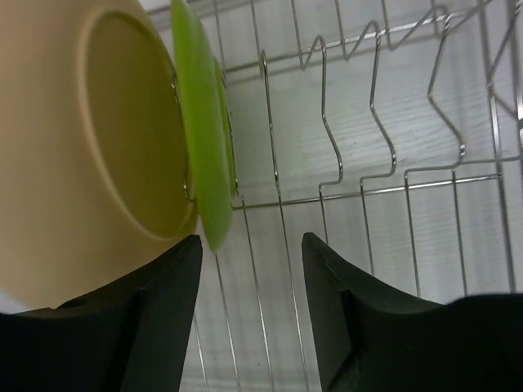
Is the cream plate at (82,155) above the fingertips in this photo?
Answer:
yes
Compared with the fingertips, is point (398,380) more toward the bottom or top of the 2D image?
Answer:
bottom
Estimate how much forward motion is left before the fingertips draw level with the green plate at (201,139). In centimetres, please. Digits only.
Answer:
3.9
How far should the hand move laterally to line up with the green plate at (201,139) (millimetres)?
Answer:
24 left
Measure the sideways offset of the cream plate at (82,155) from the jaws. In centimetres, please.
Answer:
5.9 left
